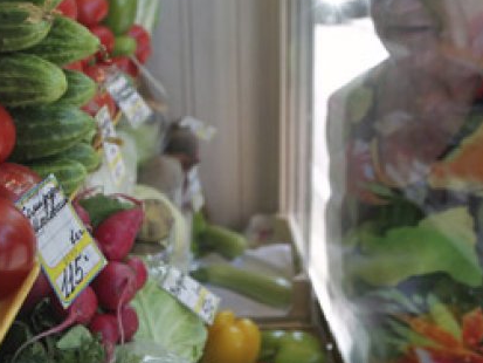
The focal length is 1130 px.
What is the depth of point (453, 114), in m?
0.835
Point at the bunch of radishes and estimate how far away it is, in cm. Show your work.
Position in the image: (107, 283)
Edges: (89, 328), (130, 197)
Size in the image = √((130 - 89)² + (328 - 197)²) = 137 px
True size ≈ 11.1 cm
Depth = focal length × true size / size in the image = 1130 × 11.1 / 137 = 91.6 cm
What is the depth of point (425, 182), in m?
0.871
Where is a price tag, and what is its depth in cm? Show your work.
Position in the image: (61, 240)
Edges: (39, 184), (81, 290)
Size in the image = √((81 - 39)² + (290 - 184)²) = 114 px
True size ≈ 7.9 cm
Depth = focal length × true size / size in the image = 1130 × 7.9 / 114 = 78.3 cm
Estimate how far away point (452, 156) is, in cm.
83.6
